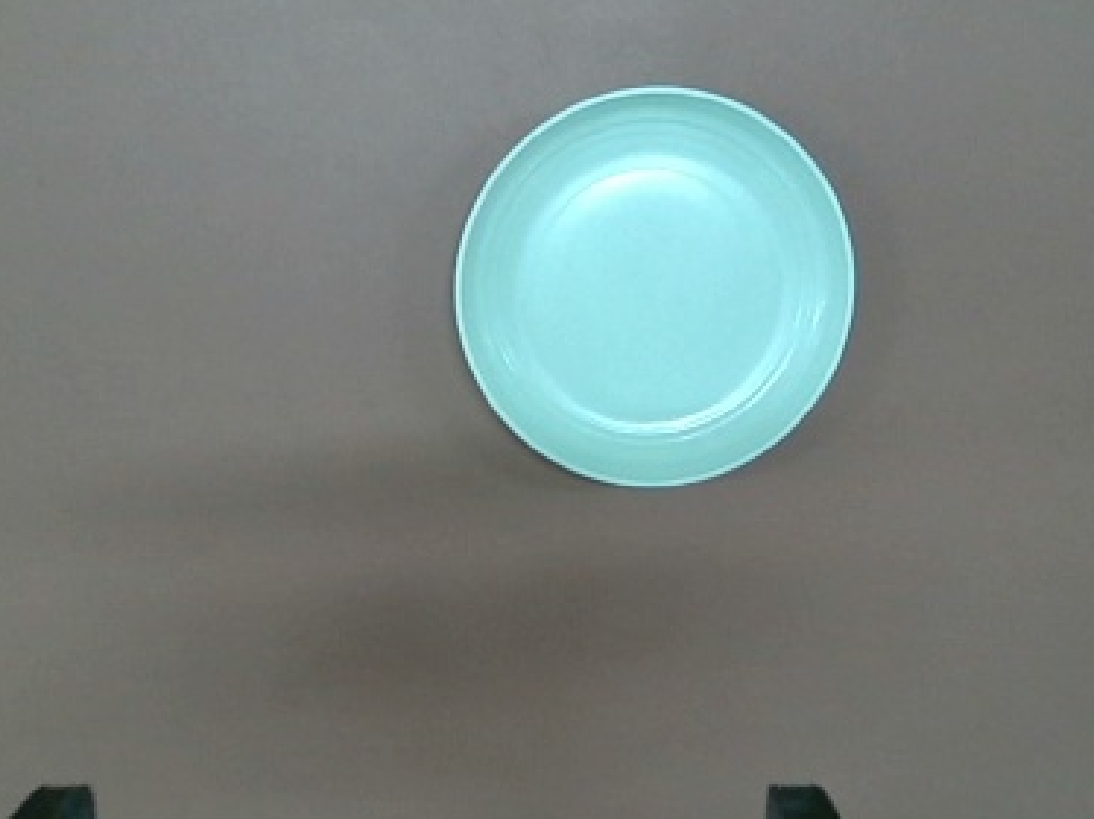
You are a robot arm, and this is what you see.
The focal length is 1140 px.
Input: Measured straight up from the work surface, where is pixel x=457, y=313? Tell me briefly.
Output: Its height is 2.6 centimeters.
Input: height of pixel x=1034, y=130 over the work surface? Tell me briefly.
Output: Its height is 0.0 centimeters.
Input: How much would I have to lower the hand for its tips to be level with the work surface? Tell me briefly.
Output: The drop is 42.9 centimeters.
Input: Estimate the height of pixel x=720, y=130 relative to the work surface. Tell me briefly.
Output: It's 1.6 centimeters up.
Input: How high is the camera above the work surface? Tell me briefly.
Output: The camera is at 58.1 centimeters.
